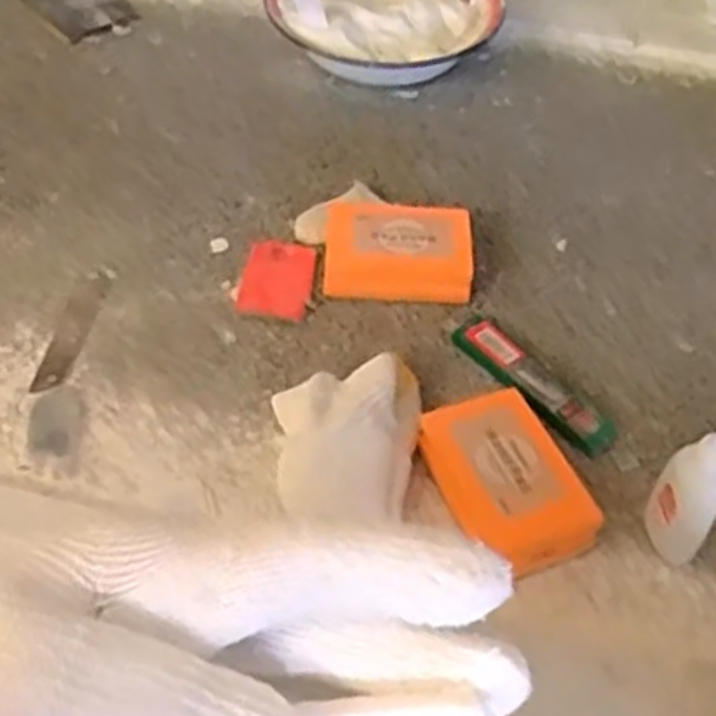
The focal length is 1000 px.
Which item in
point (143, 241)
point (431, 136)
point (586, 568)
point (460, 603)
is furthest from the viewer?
point (431, 136)

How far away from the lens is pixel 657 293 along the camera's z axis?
65.3 centimetres

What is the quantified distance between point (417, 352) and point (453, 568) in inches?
15.22

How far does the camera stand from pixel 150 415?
0.58 metres

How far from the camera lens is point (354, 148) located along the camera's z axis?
73.5cm

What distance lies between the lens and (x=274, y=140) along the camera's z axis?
73.8 cm

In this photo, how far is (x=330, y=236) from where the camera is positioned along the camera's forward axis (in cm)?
64.7

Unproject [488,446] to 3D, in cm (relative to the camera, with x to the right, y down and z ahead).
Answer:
(6.9, 4.7, 53.1)

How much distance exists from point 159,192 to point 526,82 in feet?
1.05

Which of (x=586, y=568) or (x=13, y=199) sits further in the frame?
(x=13, y=199)

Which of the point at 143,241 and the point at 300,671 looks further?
the point at 143,241

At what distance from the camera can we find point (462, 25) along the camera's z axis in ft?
2.55

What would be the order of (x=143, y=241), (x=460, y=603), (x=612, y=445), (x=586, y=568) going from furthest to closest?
(x=143, y=241) → (x=612, y=445) → (x=586, y=568) → (x=460, y=603)

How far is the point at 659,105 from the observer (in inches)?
31.16

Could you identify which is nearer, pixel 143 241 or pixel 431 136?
pixel 143 241

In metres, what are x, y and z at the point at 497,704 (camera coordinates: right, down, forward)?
(0.033, 0.082, 0.239)

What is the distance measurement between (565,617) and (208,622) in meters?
0.30

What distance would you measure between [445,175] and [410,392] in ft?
0.76

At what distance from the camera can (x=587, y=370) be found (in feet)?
1.99

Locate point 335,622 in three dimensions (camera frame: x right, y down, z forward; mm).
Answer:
(-5, 63, 240)

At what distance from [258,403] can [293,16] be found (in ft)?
1.18

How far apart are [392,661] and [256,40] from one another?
67.0cm

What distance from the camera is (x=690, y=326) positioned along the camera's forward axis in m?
0.64
